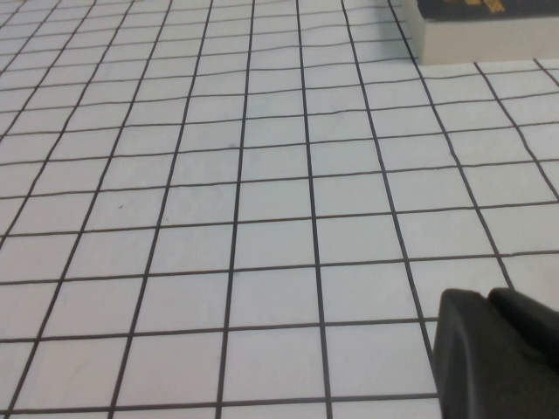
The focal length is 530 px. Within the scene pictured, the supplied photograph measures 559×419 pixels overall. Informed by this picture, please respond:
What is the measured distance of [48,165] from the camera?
0.416 m

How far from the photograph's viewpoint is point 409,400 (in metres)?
0.232

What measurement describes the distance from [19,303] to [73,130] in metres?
0.185

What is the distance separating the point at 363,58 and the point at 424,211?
8.38 inches

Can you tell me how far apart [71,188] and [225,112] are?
0.137 metres

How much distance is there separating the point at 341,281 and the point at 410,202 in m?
0.077

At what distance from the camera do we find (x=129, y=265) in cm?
32.4

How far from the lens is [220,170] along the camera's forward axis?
1.260ft

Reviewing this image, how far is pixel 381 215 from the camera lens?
0.327 metres

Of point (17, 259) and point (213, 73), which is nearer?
point (17, 259)

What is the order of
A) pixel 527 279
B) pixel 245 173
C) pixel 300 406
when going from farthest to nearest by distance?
1. pixel 245 173
2. pixel 527 279
3. pixel 300 406

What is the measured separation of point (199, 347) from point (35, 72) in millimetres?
405

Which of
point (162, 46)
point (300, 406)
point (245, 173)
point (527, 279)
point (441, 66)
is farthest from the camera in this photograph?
point (162, 46)

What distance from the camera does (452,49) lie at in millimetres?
448

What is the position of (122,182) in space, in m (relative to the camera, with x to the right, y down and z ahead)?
(-0.116, -0.023, 0.388)

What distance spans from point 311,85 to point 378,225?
18.5cm

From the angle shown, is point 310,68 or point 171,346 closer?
point 171,346

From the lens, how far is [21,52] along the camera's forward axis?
0.587 m

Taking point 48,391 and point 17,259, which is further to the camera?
point 17,259

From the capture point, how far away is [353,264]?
0.984ft

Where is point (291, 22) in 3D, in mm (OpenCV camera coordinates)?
(10, -202, 559)

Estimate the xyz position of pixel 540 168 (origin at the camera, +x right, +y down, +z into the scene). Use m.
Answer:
(0.166, -0.029, 0.343)

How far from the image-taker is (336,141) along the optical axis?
1.285 feet
